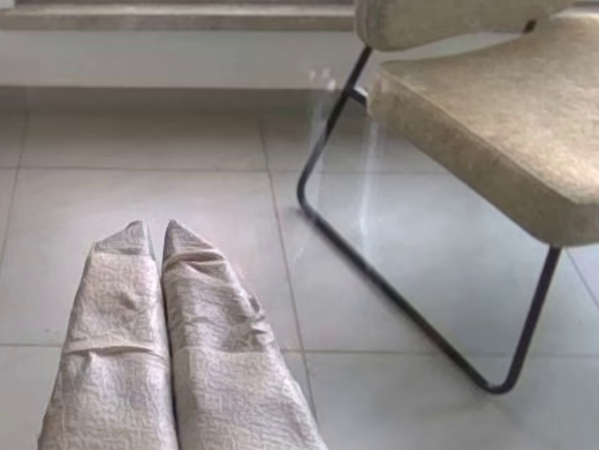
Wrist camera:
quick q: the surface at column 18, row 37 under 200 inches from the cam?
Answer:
Yes
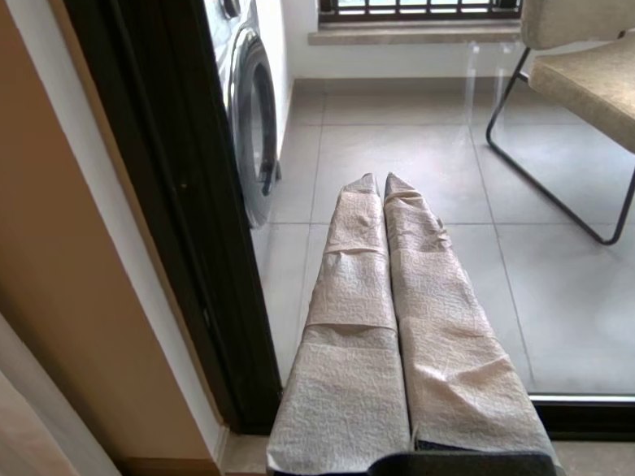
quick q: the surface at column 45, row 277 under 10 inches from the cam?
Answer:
No
